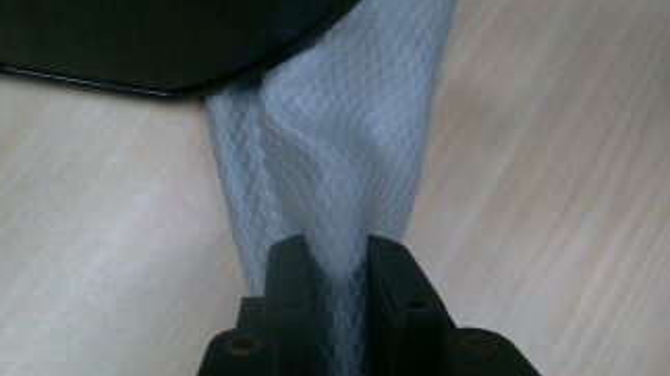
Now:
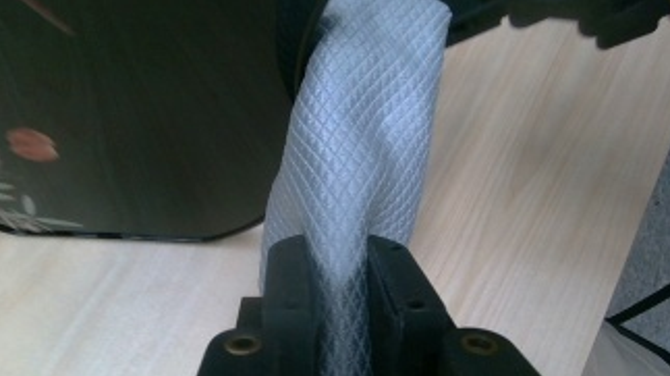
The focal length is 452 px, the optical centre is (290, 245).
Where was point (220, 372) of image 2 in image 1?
on the gripper
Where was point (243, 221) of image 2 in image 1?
[253, 58]
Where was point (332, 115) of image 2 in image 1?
moved
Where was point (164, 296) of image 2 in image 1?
[89, 191]
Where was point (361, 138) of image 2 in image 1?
moved
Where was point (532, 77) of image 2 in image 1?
out of view
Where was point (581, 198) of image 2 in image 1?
out of view
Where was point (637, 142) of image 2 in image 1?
out of view
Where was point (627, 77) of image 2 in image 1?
out of view
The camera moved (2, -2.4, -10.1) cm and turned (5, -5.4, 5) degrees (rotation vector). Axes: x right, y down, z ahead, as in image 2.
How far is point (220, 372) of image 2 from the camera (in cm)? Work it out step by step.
In image 1: it moves with the camera, so can't triangulate
Estimated depth: about 6.2 cm
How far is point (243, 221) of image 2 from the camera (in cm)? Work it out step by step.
In image 1: (253, 58)
Lens distortion: small
Corrected for the turn = (253, 58) rotated by (-5, 5.4, -5) degrees = (282, 105)
Disparity in y = 105 - 221 = -116 px
Pixels from centre = 105 - 245 = -140 px
Depth = (focal length * move down - pixels from centre * move ahead) / disparity = (452 * (-2.4) - (-140) * (-10.1)) / (-116) = (-1084.8 - 1414) / (-116) = -2498.8 / (-116) = 21.5 cm
